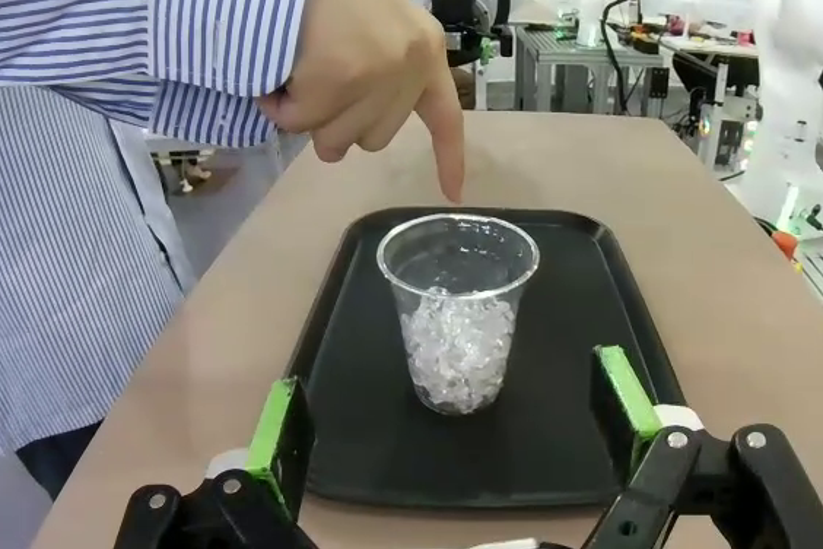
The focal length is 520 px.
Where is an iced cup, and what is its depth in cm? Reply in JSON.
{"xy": [458, 314], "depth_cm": 28.4}
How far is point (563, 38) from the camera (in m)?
2.556
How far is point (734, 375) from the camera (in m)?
0.352
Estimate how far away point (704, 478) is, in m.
0.094
